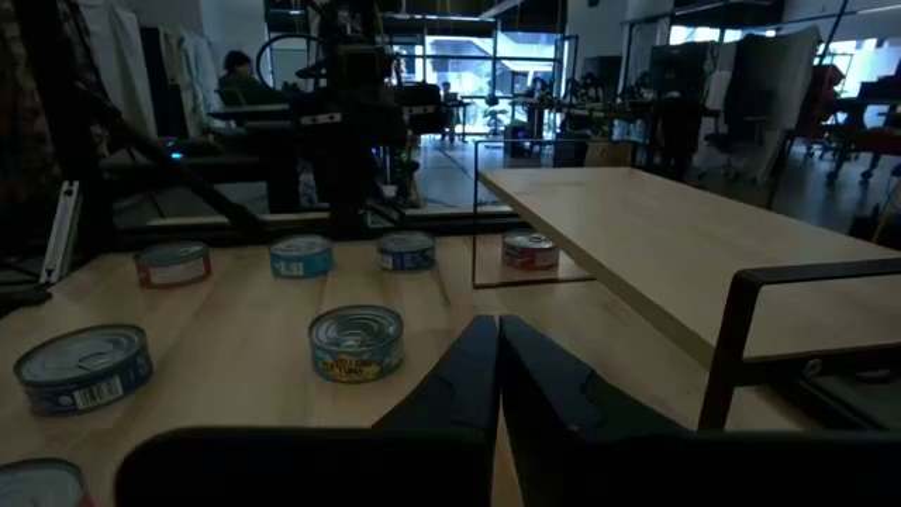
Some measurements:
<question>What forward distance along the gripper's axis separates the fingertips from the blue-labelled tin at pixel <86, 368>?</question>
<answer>19.9 centimeters</answer>
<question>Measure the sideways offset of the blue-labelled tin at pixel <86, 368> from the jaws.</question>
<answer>29.4 centimeters to the left</answer>
